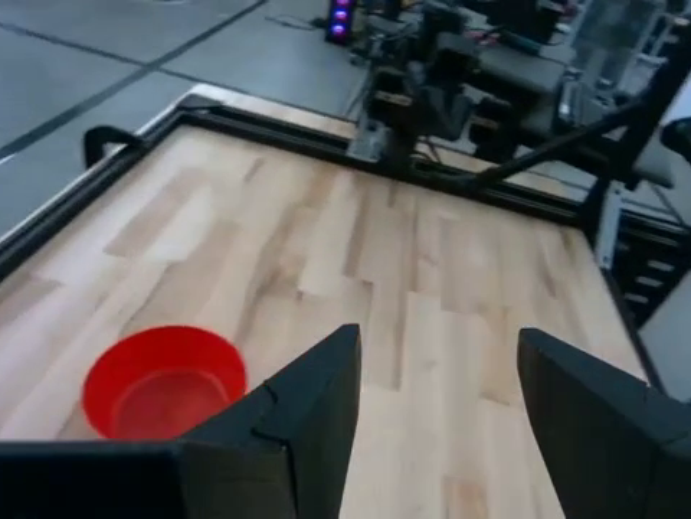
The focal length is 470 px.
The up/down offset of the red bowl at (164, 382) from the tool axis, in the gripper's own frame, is 17.3 centimetres down.
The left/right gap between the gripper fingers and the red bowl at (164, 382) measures 21.0 centimetres left.
